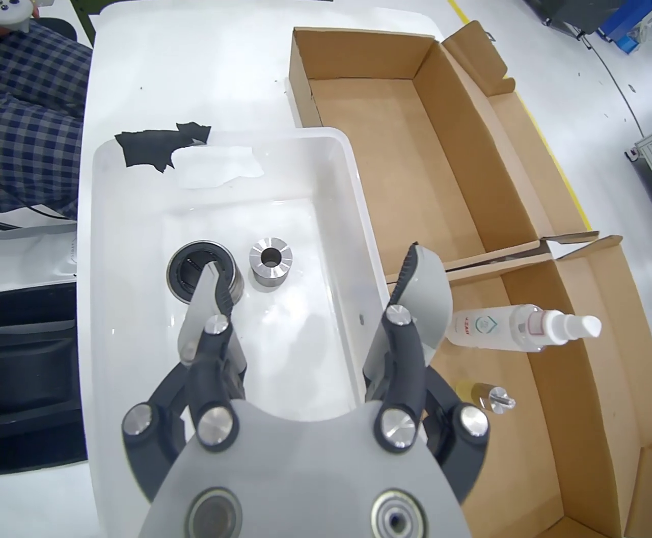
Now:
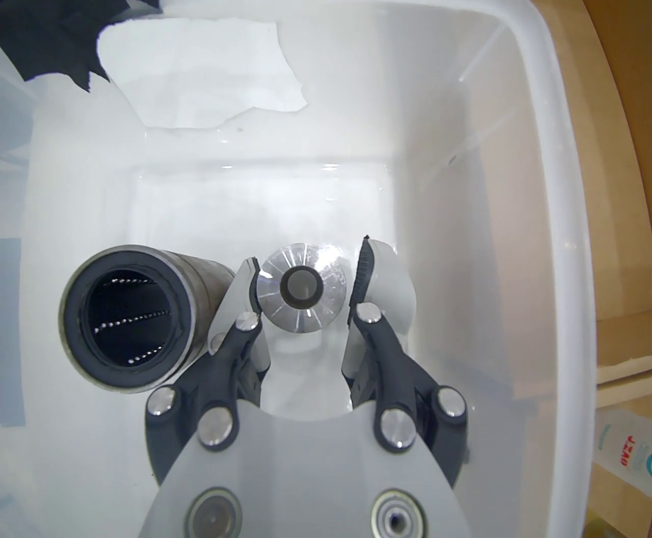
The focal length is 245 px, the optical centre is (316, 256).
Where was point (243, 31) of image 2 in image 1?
[238, 149]
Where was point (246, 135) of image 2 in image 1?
[233, 189]
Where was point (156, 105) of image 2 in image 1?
[190, 177]
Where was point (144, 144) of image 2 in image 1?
[174, 198]
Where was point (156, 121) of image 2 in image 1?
[187, 185]
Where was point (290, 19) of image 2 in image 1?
[256, 145]
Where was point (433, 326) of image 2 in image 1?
[342, 271]
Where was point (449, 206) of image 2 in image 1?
[336, 211]
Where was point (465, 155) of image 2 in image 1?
[336, 188]
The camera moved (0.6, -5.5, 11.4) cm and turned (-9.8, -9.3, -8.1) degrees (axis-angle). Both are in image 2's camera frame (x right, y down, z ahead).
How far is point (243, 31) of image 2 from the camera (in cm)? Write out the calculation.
Match in image 1: (238, 149)
Lens distortion: too large to triangulate
Depth by eye ≈ 7.5 cm
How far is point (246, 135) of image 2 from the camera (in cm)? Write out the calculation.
Match in image 1: (233, 189)
Lens distortion: small
Without the rotation = (233, 189) rotated by (9.8, 9.3, 8.1) degrees = (285, 136)
Parallax in x = 285 − 246 = 39 px
Pixels from centre = 285 − 316 = -31 px
Depth = (focal length × move right − pixels from centre × move ahead) ÷ parallax = (245 × 0.6 − (-31) × 11.4) ÷ 39 = (147 − (-353.4)) ÷ 39 = 500.4 ÷ 39 = 12.8 cm
